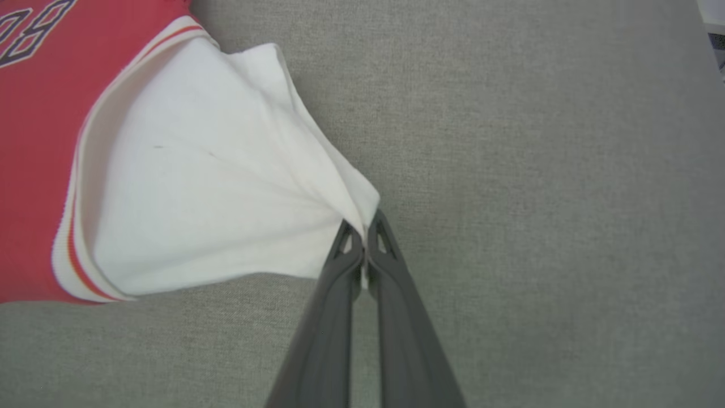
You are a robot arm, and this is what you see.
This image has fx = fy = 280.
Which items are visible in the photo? Red and white fabric, a gripper, and a grey surface
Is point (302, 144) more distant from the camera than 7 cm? Yes
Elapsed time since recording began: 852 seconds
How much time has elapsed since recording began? 852 seconds
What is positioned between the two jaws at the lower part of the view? The white part of the fabric
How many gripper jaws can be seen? Two
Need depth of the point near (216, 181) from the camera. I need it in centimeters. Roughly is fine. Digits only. 13
